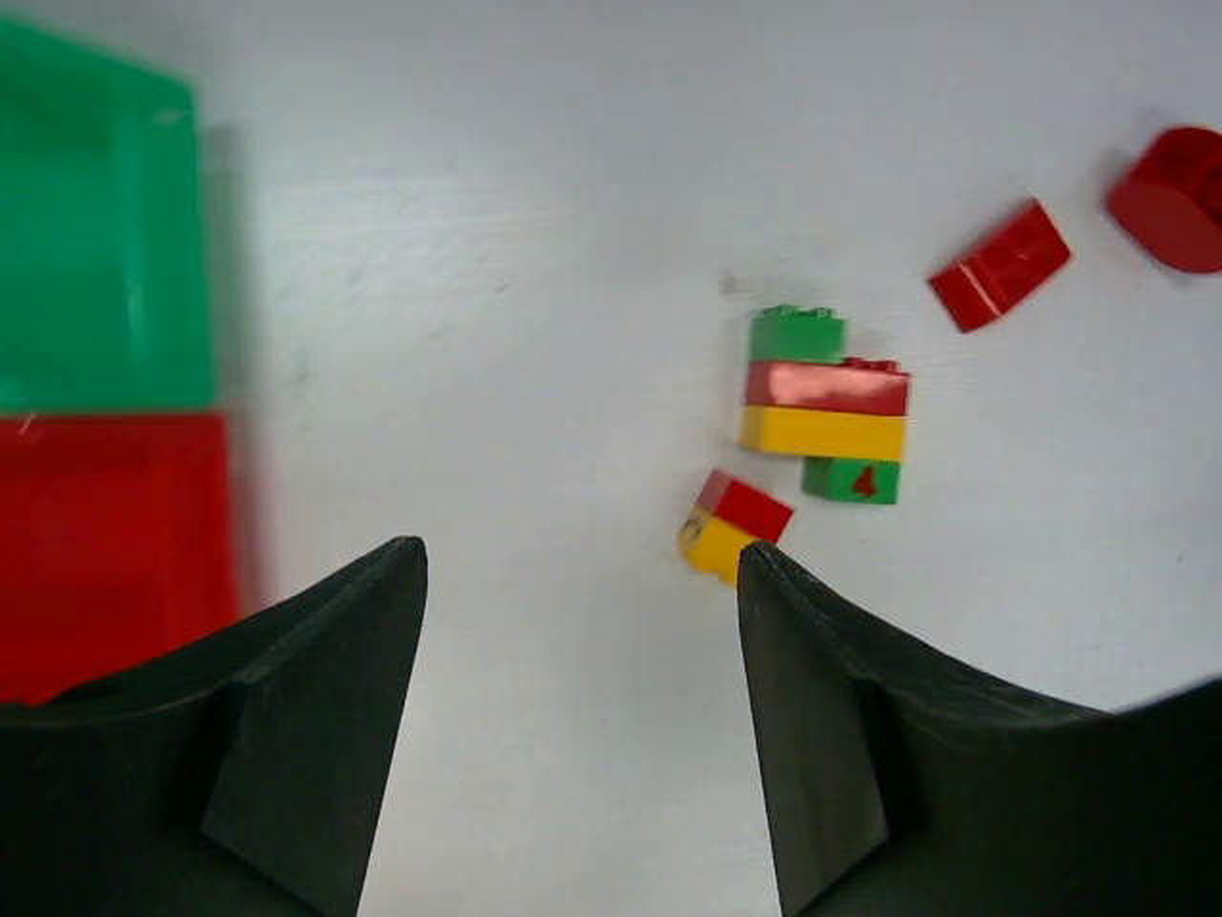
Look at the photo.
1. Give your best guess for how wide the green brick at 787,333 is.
Close to 20 mm.
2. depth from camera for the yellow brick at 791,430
Somewhere near 312 mm.
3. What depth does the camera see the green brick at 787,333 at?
Estimated at 307 mm.
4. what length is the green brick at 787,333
It's 39 mm long.
